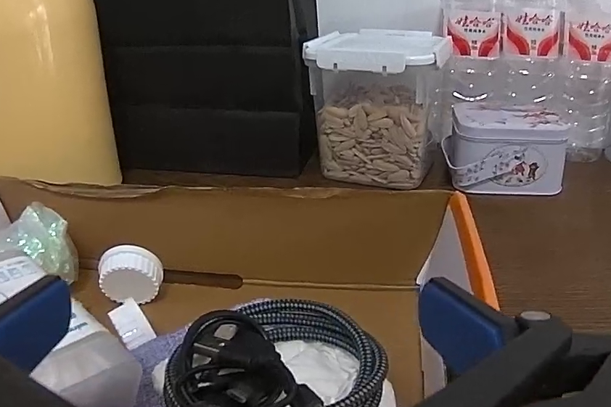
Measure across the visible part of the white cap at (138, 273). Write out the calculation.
Actual span: about 4.0 cm
Opposite edges: (98, 270), (162, 276)
Span in pixels = sqrt((162 - 98)^2 + (276 - 270)^2) = 64 px
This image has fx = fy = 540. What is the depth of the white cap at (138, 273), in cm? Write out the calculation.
Depth = focal length * actual span / span in pixels = 540 * 4.0 / 64 = 33.8 cm
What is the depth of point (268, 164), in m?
0.516
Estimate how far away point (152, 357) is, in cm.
23.3
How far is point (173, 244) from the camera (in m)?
0.354
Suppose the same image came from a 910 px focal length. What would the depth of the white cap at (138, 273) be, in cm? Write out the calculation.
Depth = focal length * actual span / span in pixels = 910 * 4.0 / 64 = 56.9 cm
